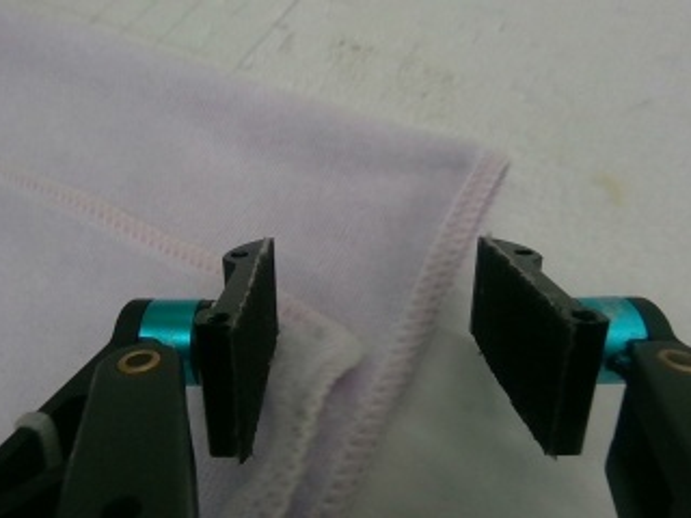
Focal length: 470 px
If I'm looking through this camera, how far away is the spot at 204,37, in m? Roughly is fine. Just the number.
0.18
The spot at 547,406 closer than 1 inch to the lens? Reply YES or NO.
NO
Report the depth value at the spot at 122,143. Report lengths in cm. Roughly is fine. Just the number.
15
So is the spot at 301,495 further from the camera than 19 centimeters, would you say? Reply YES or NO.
NO
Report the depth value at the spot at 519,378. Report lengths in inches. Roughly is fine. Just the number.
3
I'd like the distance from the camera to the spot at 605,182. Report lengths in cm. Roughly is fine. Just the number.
13
